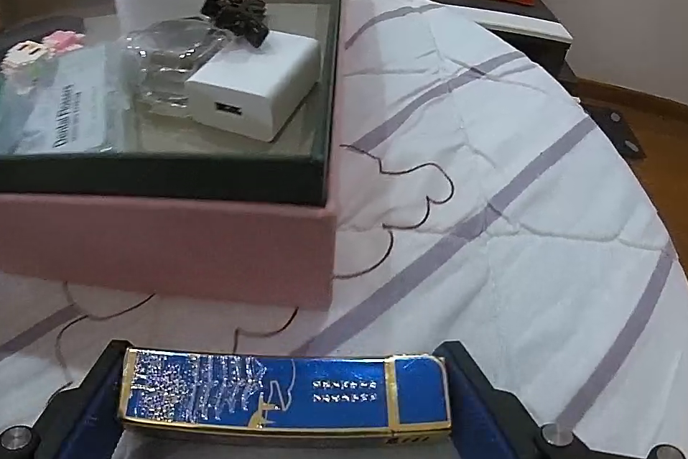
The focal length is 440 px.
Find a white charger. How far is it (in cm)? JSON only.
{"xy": [248, 92], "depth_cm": 16.0}
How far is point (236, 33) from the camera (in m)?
0.178
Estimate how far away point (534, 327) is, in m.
0.120
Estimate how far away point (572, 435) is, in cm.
6.7
